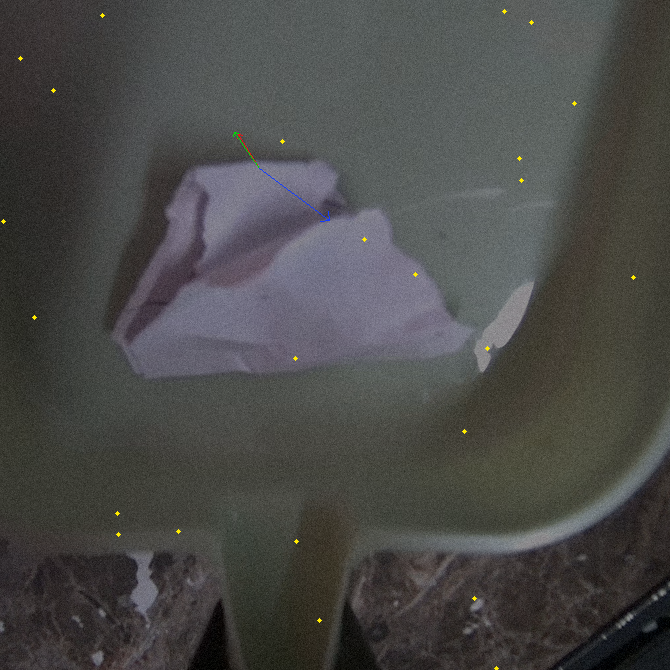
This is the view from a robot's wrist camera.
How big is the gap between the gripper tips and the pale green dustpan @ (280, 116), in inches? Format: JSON {"answer_in": 3.7}
